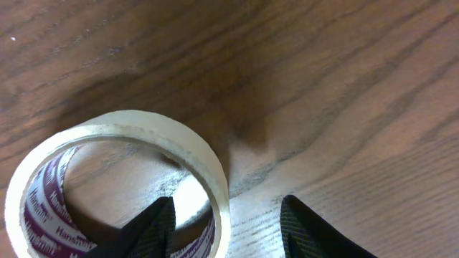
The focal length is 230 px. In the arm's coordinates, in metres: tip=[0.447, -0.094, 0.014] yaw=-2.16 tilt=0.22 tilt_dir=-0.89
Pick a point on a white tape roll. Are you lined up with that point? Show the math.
White tape roll: pixel (145, 127)
Going straight down, the gripper lands at: (226, 213)
Gap right in the picture ≈ -0.030 m
Gap up in the picture ≈ 0.035 m
Picture right, in the arm's axes = (cos(yaw), sin(yaw)) = (cos(-2.16), sin(-2.16)) = (-0.556, -0.831)
Picture up, in the arm's axes = (-sin(yaw), cos(yaw)) = (0.831, -0.556)
Move = gap right × picture right + gap up × picture up = -0.030 × (-0.556, -0.831) + 0.035 × (0.831, -0.556) = (0.046, 0.005) m
New position = tip + move = (0.447, -0.094) + (0.046, 0.005) = (0.493, -0.089) m
Distance to move = √(0.046² + 0.005²) = 0.046 m
Lined up (within 0.02 m)? 0.046 ≥ 0.02, so no
